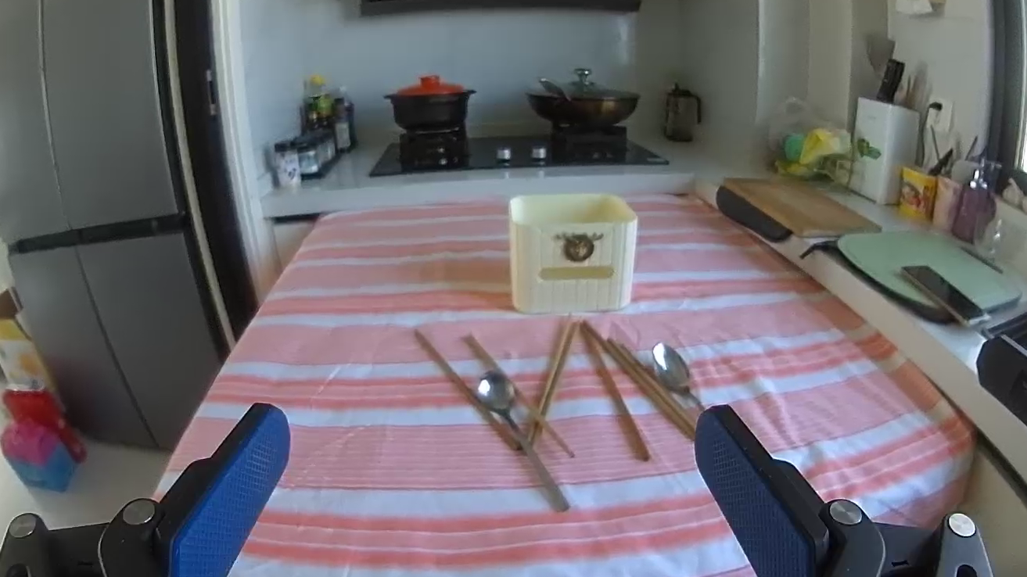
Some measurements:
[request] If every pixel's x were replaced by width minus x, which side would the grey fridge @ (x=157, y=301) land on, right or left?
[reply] right
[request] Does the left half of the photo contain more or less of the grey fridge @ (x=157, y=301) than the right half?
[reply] more
